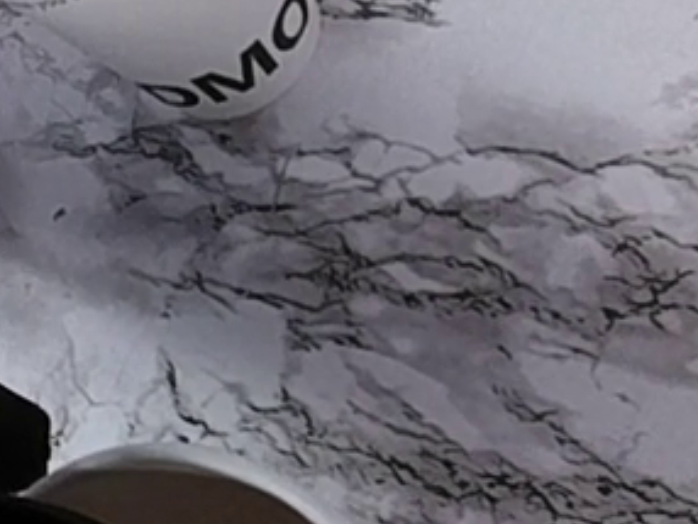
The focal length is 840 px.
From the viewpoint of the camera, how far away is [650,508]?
0.627 feet

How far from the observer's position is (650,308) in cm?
20.7

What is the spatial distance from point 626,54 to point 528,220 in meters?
0.06

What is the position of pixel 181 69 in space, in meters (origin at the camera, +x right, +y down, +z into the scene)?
(-0.047, -0.055, 0.233)

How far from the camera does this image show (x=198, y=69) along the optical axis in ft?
0.77

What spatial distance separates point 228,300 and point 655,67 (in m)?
0.14

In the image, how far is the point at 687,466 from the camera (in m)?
0.19

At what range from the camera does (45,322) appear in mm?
271

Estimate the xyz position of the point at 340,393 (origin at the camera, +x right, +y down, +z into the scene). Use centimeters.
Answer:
(-0.2, 3.6, 22.8)

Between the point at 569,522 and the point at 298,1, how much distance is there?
0.17 metres

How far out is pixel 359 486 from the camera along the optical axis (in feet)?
0.71

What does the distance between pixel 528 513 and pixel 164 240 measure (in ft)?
0.46

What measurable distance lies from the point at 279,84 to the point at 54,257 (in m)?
0.10

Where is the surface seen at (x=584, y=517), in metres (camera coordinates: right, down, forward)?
(0.059, 0.062, 0.196)

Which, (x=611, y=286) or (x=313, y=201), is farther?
(x=313, y=201)

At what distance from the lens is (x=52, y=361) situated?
265 millimetres

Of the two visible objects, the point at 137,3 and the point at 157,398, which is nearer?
the point at 137,3

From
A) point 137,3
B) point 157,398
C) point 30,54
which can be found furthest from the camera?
point 30,54

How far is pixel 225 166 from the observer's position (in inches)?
10.43

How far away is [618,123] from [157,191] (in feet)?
0.48

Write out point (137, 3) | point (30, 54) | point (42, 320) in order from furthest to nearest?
point (30, 54) > point (42, 320) > point (137, 3)

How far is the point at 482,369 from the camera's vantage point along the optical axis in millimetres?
217

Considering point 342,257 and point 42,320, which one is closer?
point 342,257
